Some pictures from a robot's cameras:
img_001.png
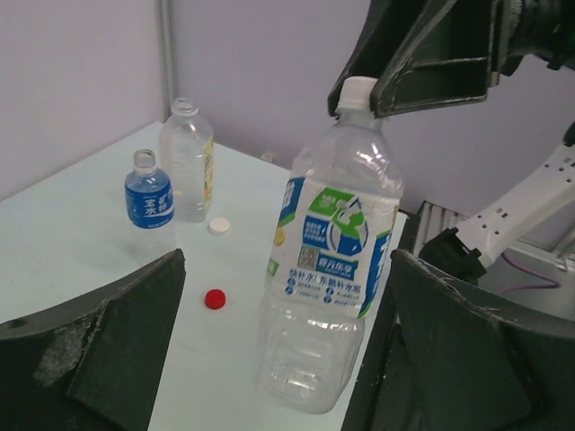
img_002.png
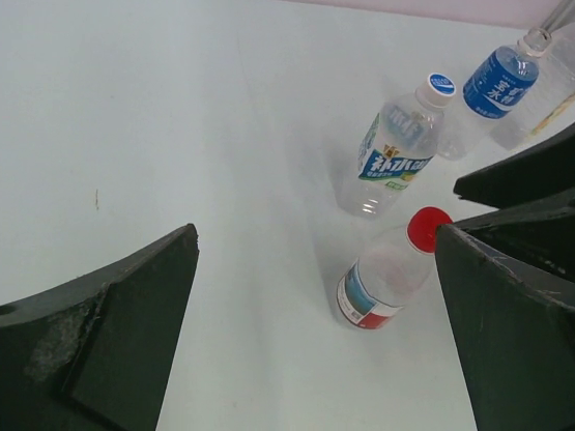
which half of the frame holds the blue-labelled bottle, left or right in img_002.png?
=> Right.
